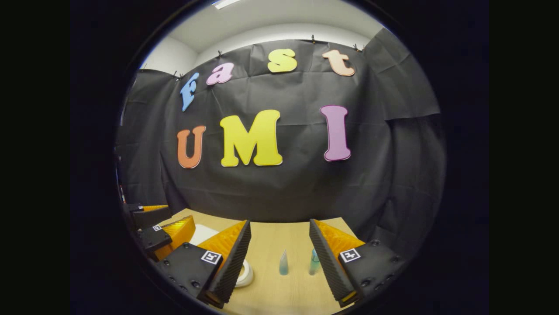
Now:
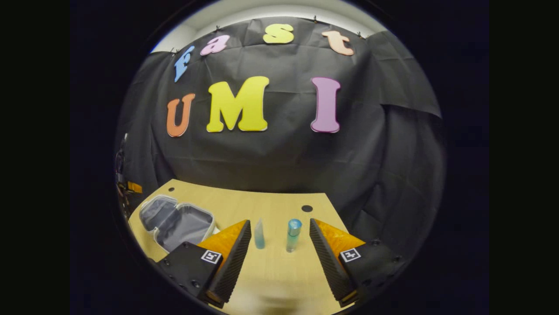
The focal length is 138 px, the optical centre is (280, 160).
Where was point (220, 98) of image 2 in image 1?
[232, 133]
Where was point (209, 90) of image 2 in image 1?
[221, 124]
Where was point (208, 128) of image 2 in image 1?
[223, 163]
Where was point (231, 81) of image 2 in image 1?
[241, 115]
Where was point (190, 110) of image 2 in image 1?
[202, 143]
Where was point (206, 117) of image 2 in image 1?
[219, 151]
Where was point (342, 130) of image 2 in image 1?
[353, 155]
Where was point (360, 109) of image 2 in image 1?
[367, 132]
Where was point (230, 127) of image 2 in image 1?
[246, 163]
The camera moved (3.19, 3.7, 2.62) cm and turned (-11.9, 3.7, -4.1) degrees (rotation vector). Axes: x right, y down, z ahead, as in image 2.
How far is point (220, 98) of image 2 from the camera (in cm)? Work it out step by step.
Match in image 1: (232, 133)
Lens distortion: too large to triangulate
Estimated depth ≈ 65.5 cm
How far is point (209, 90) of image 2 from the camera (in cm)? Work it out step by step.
Match in image 1: (221, 124)
Lens distortion: too large to triangulate
Estimated depth ≈ 64.7 cm
